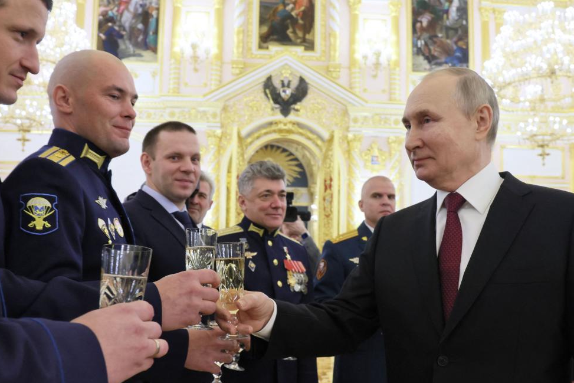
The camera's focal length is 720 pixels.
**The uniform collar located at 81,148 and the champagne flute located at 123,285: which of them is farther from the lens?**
uniform collar

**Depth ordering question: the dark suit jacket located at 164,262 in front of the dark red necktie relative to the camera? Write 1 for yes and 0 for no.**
0

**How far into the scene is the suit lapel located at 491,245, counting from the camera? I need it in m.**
1.43

